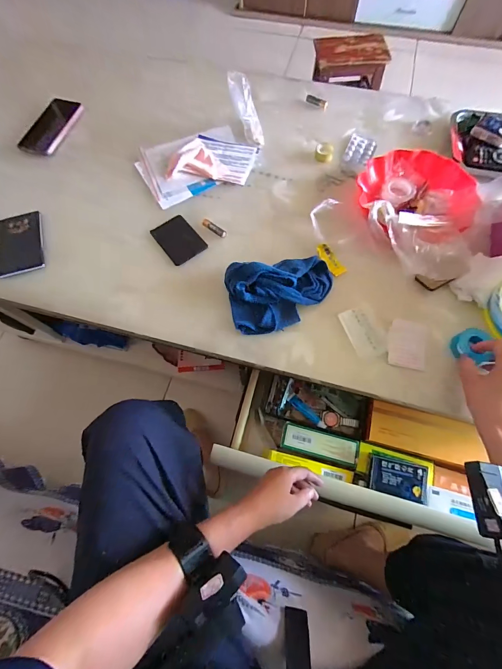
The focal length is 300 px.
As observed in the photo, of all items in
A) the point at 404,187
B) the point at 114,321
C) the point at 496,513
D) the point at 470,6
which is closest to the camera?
the point at 496,513

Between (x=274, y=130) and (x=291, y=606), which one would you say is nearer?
(x=291, y=606)

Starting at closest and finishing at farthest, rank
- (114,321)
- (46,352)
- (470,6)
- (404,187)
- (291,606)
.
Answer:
(291,606), (404,187), (114,321), (46,352), (470,6)

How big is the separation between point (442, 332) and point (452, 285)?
0.09 metres

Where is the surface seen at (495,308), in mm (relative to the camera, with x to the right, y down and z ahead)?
(369, -39, 455)

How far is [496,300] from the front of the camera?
1.486 ft

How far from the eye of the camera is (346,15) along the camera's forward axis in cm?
159.5

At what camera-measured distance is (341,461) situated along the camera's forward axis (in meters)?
0.57

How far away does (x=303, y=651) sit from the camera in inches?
14.94

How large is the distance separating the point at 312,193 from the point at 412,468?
0.54 m

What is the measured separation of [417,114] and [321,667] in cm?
97.6

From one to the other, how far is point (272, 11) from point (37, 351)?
2045mm

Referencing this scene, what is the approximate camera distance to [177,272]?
0.51m

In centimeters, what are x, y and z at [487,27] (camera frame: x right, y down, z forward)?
(117.0, -152.1, 149.4)

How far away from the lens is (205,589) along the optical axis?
30.7cm

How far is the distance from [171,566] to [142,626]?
0.05 m

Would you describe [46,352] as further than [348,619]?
Yes

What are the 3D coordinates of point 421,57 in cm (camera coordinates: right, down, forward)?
(84.4, -137.7, 149.6)

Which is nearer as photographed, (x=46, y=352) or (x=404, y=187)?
(x=404, y=187)

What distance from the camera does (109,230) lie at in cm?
56.6

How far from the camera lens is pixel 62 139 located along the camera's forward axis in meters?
0.64

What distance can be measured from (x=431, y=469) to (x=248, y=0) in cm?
232.1

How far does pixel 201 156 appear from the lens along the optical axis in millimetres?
613
